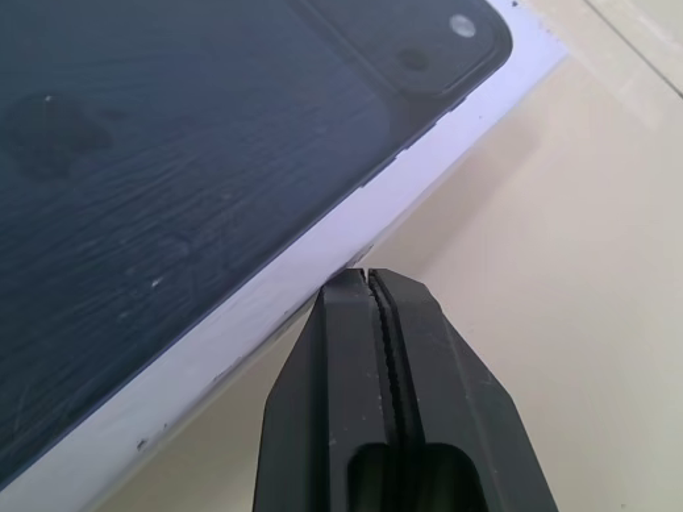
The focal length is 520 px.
> Range to the point at [184, 112]? A rough figure will do. Use a full sentence.
The distance between the lens and the point at [184, 112] is 9 cm.
> Out of the point at [171, 26] and the point at [74, 357], which is closer in? Use a full sentence.
Checking the point at [171, 26] against the point at [74, 357], the one with less depth is the point at [74, 357].
> Give the 3D distance separating the point at [74, 357] and the point at [171, 26]. A rough figure will do. Use a full sentence.
Measured point to point, the point at [74, 357] and the point at [171, 26] are 6 cm apart.
> I want to know how far the point at [467, 75] is from the camera. A rough figure will do. Use a full sentence.
Looking through the camera, the point at [467, 75] is about 12 cm away.
> Camera-to-point at [258, 278] range? A rough figure will do. Use a full sentence.
From the lens, the point at [258, 278] is about 9 cm away.
> How far into the scene is the point at [357, 109], counting from the camera? A rough figure will do. Use a full sentence.
The camera is separated from the point at [357, 109] by 10 cm.
